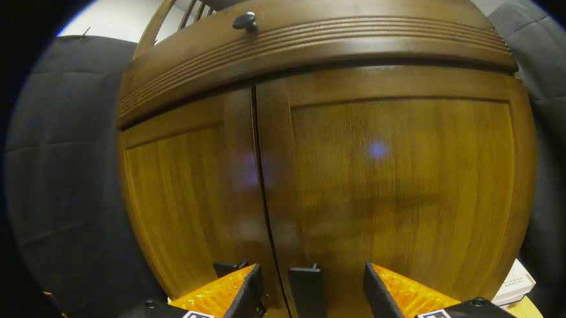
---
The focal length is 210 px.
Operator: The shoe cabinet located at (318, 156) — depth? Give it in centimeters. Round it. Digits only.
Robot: 17
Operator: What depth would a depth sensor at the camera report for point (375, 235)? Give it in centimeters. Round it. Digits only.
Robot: 16
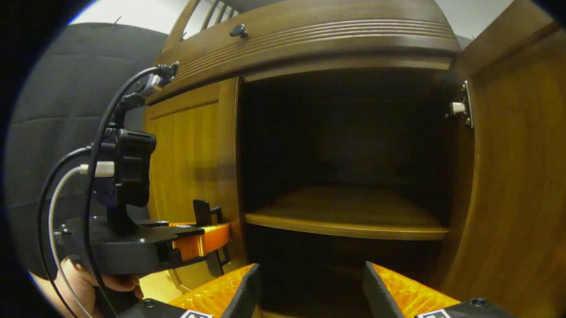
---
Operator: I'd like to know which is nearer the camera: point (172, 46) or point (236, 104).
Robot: point (236, 104)
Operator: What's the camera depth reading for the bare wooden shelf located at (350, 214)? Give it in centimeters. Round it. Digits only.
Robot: 27
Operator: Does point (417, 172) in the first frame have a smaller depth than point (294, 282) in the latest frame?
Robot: yes
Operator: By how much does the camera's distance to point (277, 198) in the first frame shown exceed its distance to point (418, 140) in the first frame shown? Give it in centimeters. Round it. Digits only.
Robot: 5
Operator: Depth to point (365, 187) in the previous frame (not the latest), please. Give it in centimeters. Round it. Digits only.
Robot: 16
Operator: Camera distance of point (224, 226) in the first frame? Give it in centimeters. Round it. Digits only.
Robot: 21
